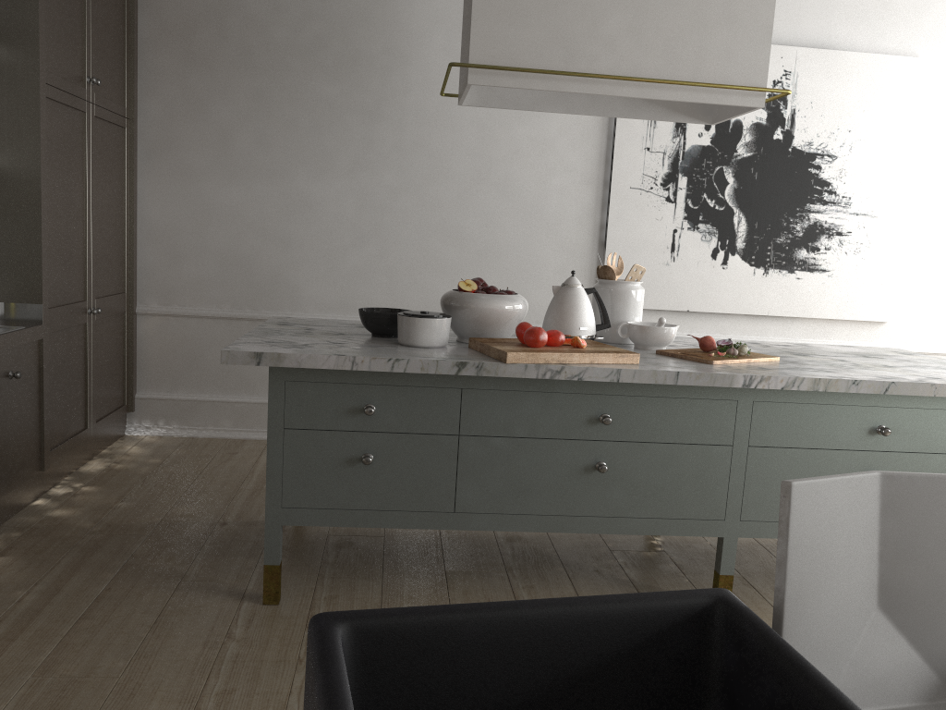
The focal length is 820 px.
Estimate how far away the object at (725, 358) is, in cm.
253.2
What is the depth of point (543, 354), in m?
2.318
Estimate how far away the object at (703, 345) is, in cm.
255.8
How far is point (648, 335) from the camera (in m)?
2.586
